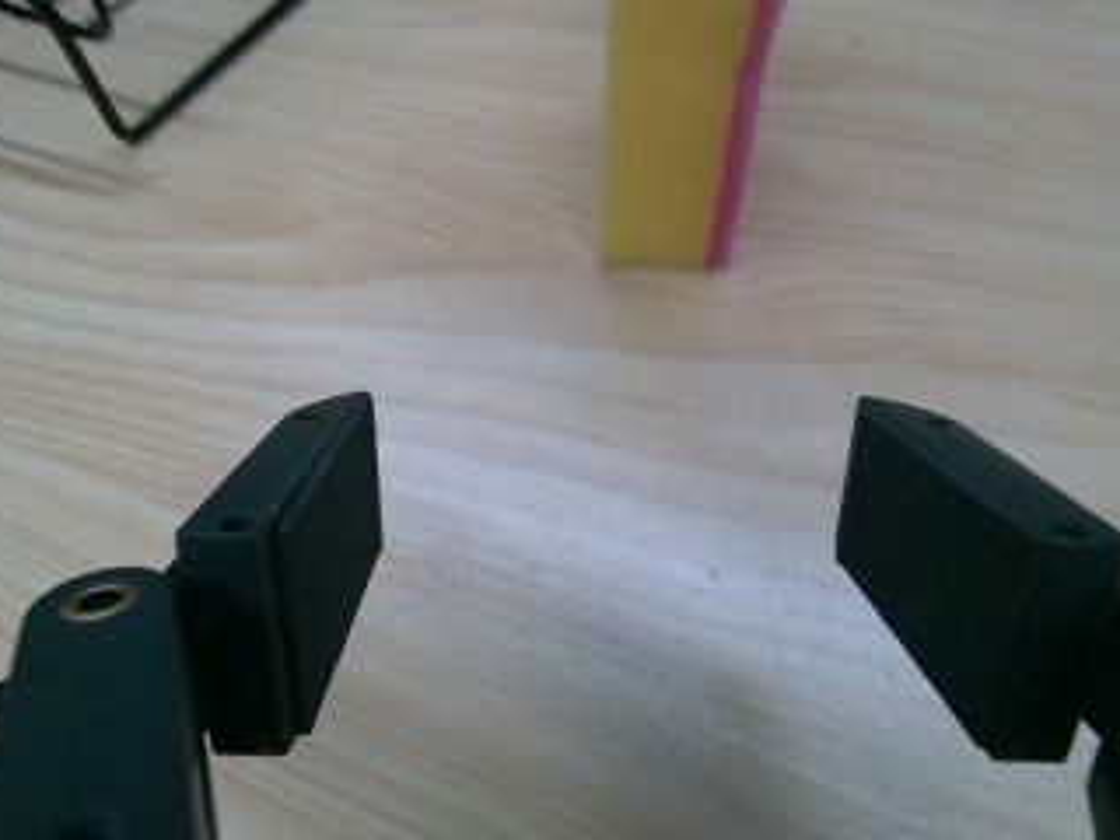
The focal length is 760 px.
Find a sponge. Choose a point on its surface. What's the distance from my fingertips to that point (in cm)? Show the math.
Where the fingertips would meet: pixel (608, 464), depth: about 11.2 cm
Sponge: pixel (677, 120), depth: about 14.6 cm
Forward = object depth - fingertip depth = 14.6 - 11.2 = 3.4 cm
Right of the fingertips: about 1.6 cm
Down from the fingertips: about -6.4 cm
Straight-line distance = sqrt(forward^2 + right^2 + down^2) = sqrt(3.4^2 + 1.6^2 + (-6.4)^2) = 7.4 cm
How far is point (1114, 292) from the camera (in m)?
0.172
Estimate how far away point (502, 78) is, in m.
0.227
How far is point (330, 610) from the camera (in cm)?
8.2
